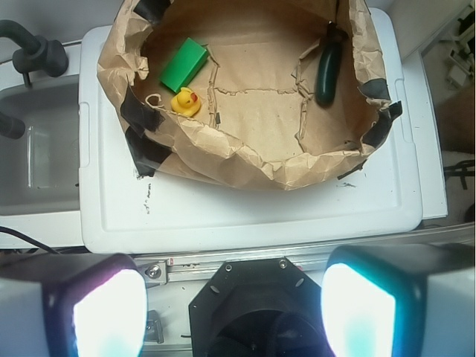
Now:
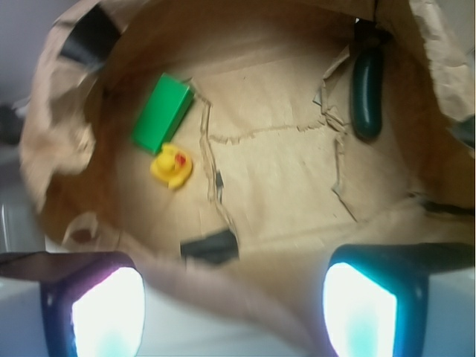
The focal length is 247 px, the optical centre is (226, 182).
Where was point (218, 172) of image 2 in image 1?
[218, 113]
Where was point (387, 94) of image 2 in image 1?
[342, 76]
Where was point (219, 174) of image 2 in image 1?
[218, 114]
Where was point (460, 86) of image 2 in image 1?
[368, 63]
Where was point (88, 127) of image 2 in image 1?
[144, 59]
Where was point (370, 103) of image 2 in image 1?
[328, 80]
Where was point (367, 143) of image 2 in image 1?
[323, 108]
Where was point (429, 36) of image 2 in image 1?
[356, 32]
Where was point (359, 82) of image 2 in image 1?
[323, 65]
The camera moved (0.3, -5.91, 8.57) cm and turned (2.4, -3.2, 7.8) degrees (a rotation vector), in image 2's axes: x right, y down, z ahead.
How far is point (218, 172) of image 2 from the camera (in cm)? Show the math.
Match in image 1: (218, 113)
Lens distortion: small
With the camera's turn undone = (218, 113) rotated by (-2.4, 3.2, -7.8) degrees = (223, 125)
Disparity in y = 125 − 172 = -47 px
Pixels from centre = 125 − 182 = -57 px
Depth = (focal length × move down − pixels from centre × move ahead) / disparity = (247 × (-5.91) − (-57) × 8.57) / (-47) = (-1459.77 − (-488.49)) / (-47) = -971.28 / (-47) = 20.7 cm
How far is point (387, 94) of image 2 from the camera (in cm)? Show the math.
Match in image 1: (342, 76)
Lens distortion: too large to triangulate
Estimated depth ≈ 18.8 cm
